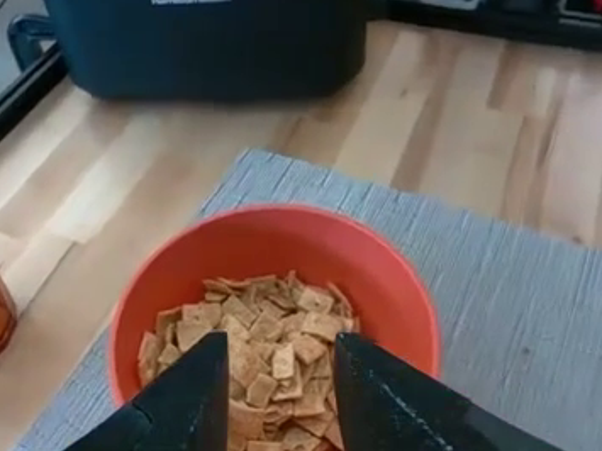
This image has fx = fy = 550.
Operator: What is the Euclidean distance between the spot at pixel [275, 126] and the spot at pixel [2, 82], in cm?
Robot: Roughly 187.7 centimeters
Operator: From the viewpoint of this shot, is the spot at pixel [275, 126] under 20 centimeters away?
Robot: No
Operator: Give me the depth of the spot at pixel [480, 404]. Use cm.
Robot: Roughly 30.2 centimeters
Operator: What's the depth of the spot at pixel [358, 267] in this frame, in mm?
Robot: Roughly 296 millimeters
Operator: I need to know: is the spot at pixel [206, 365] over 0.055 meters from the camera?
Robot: Yes
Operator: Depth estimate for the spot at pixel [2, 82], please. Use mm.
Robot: Roughly 1921 millimeters
